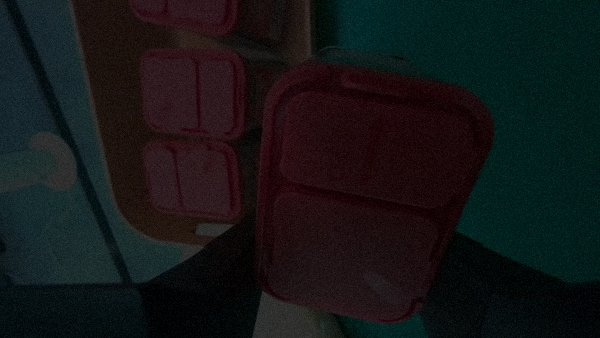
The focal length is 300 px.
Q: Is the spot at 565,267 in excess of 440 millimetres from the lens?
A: No.
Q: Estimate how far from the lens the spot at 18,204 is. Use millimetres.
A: Approx. 1650 millimetres.
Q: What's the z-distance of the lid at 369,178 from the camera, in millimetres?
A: Approx. 65 millimetres.
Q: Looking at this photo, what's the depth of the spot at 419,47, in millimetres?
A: Approx. 188 millimetres.
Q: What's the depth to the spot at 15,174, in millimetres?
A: Approx. 1341 millimetres.
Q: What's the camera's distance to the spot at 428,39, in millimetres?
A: Approx. 185 millimetres.
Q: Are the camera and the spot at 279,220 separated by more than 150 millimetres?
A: No.
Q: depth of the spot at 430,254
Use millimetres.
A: Approx. 70 millimetres.
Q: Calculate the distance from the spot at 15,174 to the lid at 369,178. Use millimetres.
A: Approx. 1818 millimetres.
